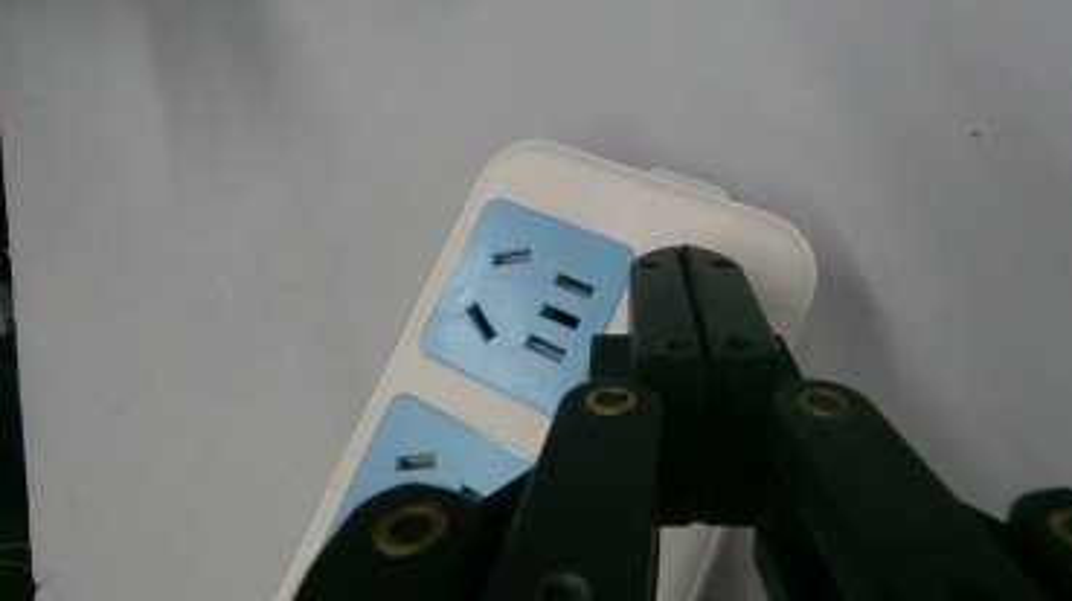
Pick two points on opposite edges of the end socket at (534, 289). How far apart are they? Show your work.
Real span ≈ 3.3 cm
Opposite edges: (489, 384), (565, 224)
Span in the image = √((565 - 489)² + (384 - 224)²) = 177 px
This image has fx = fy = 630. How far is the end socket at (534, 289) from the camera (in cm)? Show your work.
Distance = focal length · real span / span in the image = 630 · 3.3 / 177 = 11.7 cm
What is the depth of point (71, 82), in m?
0.219
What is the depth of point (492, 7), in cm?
18.0
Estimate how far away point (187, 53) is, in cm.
20.8
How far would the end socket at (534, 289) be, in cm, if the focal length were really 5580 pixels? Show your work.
Distance = focal length · real span / span in the image = 5580 · 3.3 / 177 = 104.0 cm
